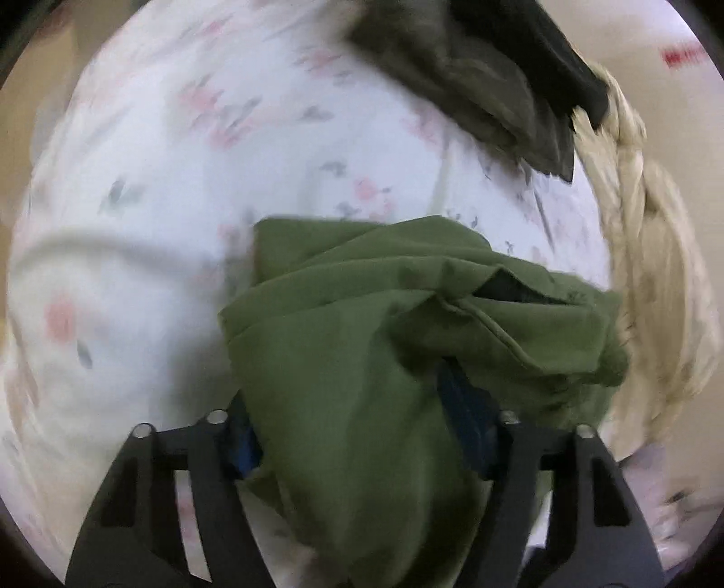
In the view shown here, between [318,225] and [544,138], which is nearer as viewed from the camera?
[318,225]

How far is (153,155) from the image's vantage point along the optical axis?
3.58 inches

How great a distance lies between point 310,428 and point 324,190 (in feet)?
0.37

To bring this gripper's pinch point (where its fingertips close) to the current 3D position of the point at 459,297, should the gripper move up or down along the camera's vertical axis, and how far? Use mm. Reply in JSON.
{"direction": "up", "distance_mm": 33}

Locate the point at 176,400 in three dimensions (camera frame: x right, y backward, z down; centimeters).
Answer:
(-7.7, -9.0, 4.5)

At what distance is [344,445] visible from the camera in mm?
78

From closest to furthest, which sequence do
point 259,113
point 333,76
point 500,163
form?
point 259,113
point 333,76
point 500,163

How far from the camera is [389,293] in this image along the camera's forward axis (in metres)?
0.10

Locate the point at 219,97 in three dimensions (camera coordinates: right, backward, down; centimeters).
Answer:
(-8.0, -11.1, -10.8)

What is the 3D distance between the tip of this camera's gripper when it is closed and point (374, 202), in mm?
90

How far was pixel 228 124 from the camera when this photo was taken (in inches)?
4.47

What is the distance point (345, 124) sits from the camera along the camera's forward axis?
0.502ft

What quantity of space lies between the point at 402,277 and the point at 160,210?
0.11 metres

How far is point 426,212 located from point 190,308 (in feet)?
0.49

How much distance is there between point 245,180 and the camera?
11.7 centimetres

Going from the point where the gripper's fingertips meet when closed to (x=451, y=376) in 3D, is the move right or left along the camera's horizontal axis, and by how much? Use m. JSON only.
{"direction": "right", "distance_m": 0.033}

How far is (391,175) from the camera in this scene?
0.543 ft

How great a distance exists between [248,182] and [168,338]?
0.259 ft

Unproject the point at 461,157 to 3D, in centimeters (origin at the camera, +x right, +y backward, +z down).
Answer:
(8.4, -21.1, -11.7)

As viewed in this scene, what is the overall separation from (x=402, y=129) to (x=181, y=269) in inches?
6.78

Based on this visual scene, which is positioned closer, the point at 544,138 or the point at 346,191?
the point at 346,191

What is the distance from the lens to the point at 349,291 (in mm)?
94

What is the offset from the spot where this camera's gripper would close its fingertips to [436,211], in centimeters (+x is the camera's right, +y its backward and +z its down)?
(5.0, -5.1, -9.1)

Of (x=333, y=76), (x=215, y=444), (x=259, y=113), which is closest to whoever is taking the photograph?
(x=215, y=444)

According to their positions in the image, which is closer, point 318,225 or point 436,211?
point 318,225

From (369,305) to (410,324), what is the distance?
0.065 feet

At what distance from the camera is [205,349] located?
0.10 m
